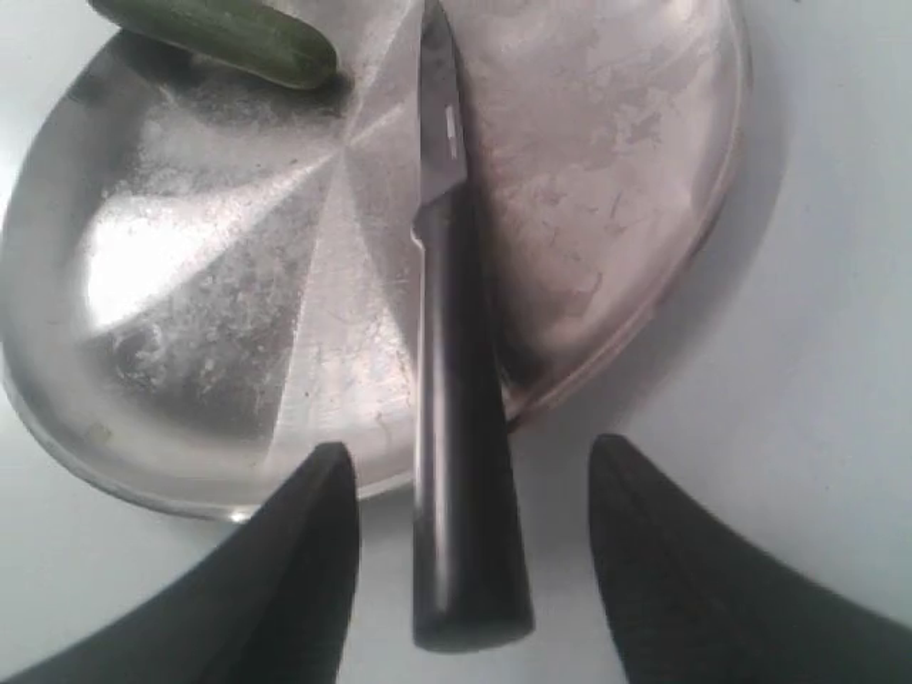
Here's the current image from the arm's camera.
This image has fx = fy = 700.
> If the camera panned right, would the plate near <210, 274>'s distance from the centre of the view grow?
Yes.
> The vegetable near <245, 34> lands on which side, left or right, if the image is flipped top-to-bottom?
Left.
